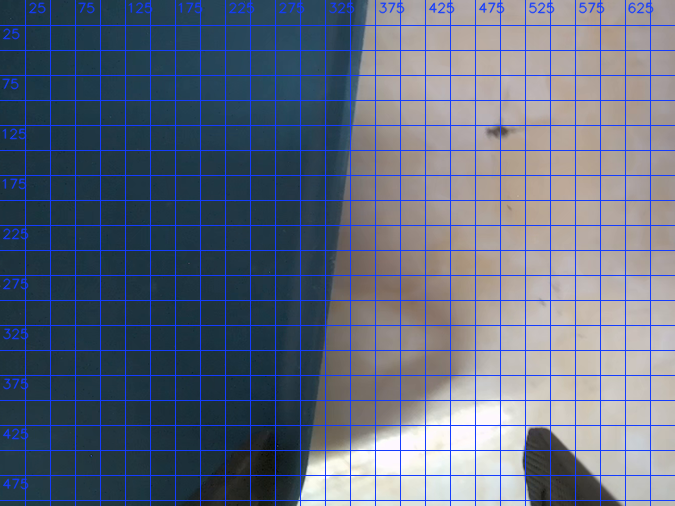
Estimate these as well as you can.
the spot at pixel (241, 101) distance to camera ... 3.8 inches
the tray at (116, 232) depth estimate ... 3.7 inches
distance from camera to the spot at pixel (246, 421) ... 3.9 inches
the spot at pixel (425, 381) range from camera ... 4.3 inches
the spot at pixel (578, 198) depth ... 4.4 inches
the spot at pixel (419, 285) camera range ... 4.3 inches
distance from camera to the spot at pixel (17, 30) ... 3.6 inches
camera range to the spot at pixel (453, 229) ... 4.3 inches
